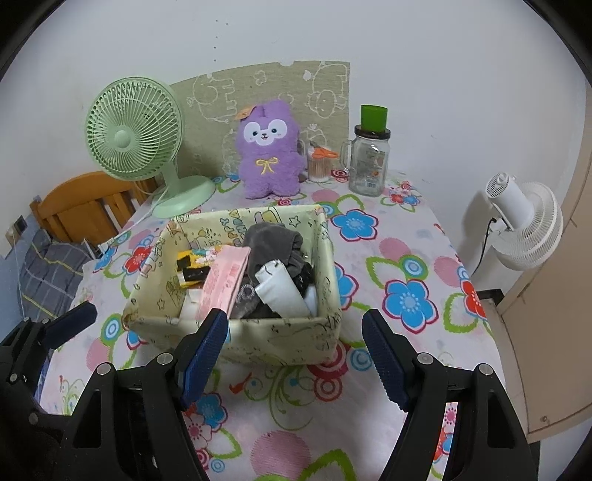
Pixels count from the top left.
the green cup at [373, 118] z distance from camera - 349 mm.
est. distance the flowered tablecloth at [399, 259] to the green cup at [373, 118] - 260 mm.
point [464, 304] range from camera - 253 mm.
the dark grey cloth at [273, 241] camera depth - 226 mm.
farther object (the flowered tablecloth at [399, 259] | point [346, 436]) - The flowered tablecloth at [399, 259].
